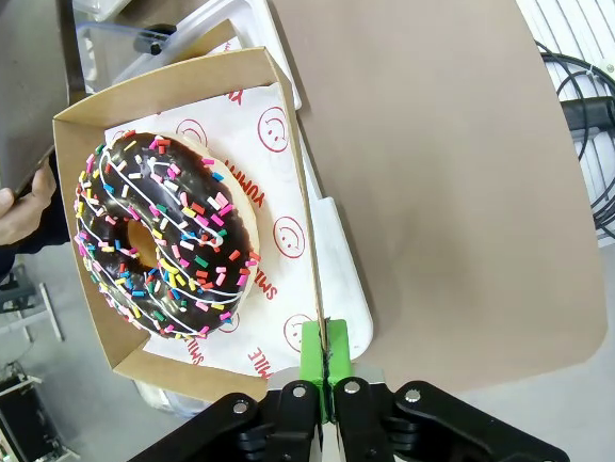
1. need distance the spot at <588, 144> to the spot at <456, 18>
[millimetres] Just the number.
232
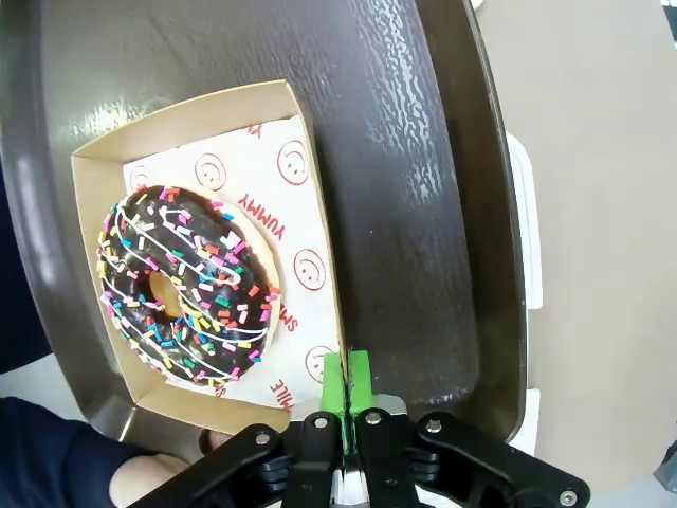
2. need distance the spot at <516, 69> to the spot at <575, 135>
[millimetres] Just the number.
90
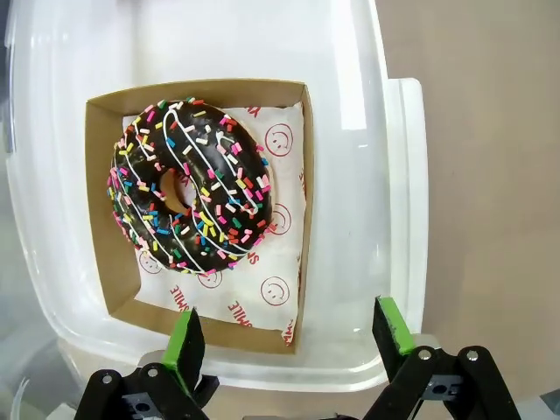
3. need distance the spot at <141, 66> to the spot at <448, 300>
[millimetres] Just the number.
247
